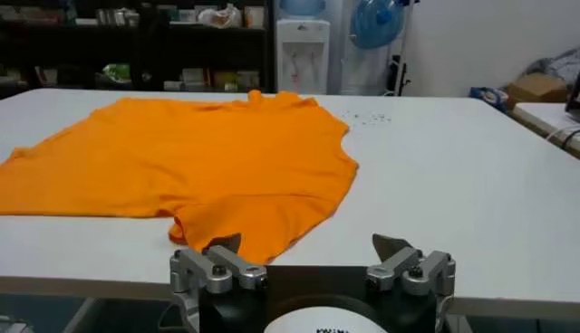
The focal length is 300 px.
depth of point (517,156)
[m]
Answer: Roughly 0.490 metres.
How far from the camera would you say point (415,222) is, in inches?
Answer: Roughly 13.8 inches.
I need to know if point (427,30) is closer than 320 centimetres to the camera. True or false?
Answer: True.
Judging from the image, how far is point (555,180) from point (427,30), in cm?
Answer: Roughly 186.5 centimetres.
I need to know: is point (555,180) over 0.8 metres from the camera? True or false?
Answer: False.
